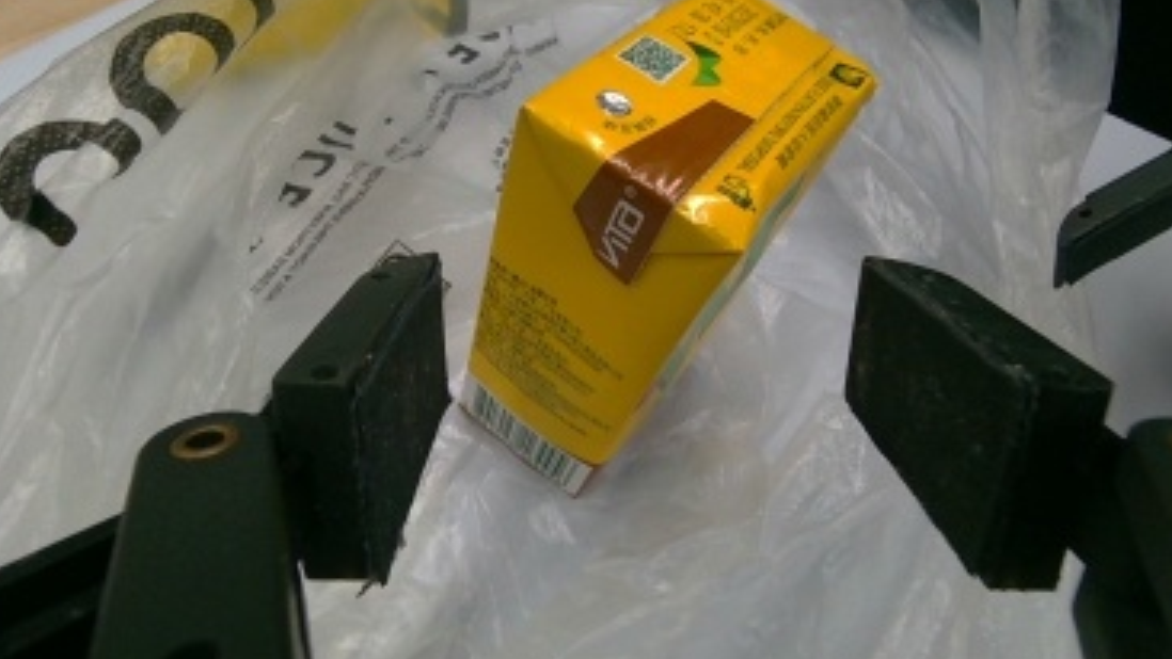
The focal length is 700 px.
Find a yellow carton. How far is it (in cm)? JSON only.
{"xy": [677, 139], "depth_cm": 10.7}
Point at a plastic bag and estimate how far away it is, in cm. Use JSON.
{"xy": [152, 158], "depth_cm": 12.7}
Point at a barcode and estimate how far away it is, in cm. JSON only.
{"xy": [558, 465], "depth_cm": 17.2}
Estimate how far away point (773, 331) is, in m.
0.222
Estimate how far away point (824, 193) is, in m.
0.251
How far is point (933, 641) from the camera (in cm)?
18.0
